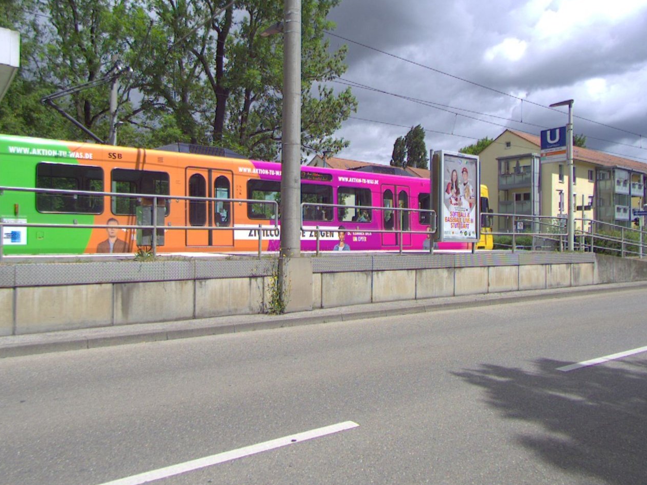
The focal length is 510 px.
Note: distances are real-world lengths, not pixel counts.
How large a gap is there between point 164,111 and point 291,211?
13481 millimetres

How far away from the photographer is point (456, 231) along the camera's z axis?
449 inches

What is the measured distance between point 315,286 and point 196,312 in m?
2.27

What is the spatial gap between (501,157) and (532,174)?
12.1 feet

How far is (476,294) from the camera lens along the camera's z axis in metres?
10.9

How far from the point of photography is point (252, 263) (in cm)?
796

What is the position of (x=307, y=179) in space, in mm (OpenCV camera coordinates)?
(-538, -1843, 15483)

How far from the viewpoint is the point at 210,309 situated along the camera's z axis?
7.51m

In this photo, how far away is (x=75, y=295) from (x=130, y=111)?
27.0 meters

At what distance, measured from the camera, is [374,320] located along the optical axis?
8296 mm

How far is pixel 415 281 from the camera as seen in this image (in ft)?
34.2

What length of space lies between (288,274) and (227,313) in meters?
1.23

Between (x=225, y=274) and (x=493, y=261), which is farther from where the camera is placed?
(x=493, y=261)

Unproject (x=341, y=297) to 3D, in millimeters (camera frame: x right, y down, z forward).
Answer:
(299, 936, 9189)

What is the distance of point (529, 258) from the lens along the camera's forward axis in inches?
513

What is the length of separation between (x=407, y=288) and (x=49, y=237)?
311 inches

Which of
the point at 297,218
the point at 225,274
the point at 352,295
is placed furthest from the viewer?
the point at 352,295

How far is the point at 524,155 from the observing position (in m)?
52.1

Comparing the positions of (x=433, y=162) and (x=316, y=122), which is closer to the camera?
(x=433, y=162)

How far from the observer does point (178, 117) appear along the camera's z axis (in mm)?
19085

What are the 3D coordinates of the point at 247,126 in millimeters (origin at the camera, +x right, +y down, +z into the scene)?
(-4027, -5860, 26110)

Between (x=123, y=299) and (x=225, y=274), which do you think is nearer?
(x=123, y=299)

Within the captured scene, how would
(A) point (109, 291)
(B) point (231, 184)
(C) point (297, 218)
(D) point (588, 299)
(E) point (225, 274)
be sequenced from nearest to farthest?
(A) point (109, 291) → (E) point (225, 274) → (C) point (297, 218) → (D) point (588, 299) → (B) point (231, 184)
